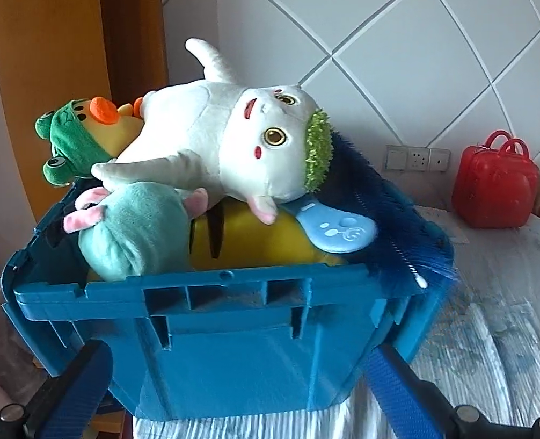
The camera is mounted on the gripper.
(1) What is the distance between the point at (436, 209) and the point at (358, 99), measured point to point?
[1] 11 in [2] 17 in [3] 26 in [4] 7 in
Solution: [2]
(2) Please report the distance between the lens and the point at (204, 350).
[1] 7 in [2] 20 in [3] 12 in [4] 36 in
Solution: [3]
(3) how far the point at (29, 8) from the point at (97, 265)
[1] 28 in [2] 16 in
Solution: [1]
(4) Is the point at (491, 338) out past 38 in from the camera?
[1] Yes [2] No
Solution: [2]
(5) For the point at (418, 108) and the point at (29, 8), which is farther from the camera?
[1] the point at (418, 108) [2] the point at (29, 8)
Solution: [1]
(6) How far from the point at (418, 108) is the point at (204, 350)?
[1] 37 in [2] 124 in [3] 68 in
Solution: [1]
